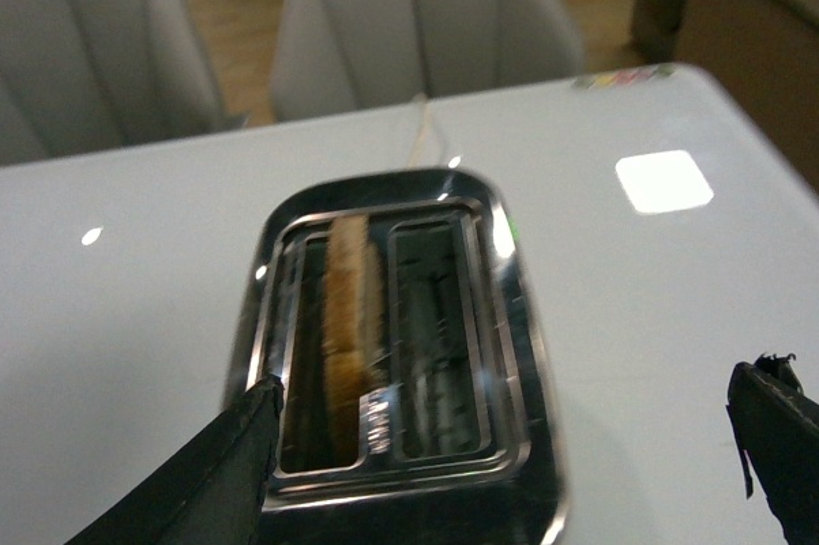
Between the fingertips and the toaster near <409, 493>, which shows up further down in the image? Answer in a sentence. In the image, the toaster near <409, 493> appears further down.
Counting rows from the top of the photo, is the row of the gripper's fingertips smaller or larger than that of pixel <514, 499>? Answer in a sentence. The row number is smaller for the gripper's fingertips.
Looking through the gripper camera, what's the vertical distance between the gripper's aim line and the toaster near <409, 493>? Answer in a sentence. The gripper's vertical error to the toaster near <409, 493>, expressed in its own frame, is 116 mm down.
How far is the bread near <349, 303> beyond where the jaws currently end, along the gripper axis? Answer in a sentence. Only counting the approach direction, the bread near <349, 303> is forward of the fingertip plane by 127 mm.
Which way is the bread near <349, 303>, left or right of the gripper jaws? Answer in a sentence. With the gripper as reference, the bread near <349, 303> sits to the left.
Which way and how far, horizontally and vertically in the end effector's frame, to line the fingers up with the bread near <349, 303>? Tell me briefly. Shift 48 mm left and 70 mm down.
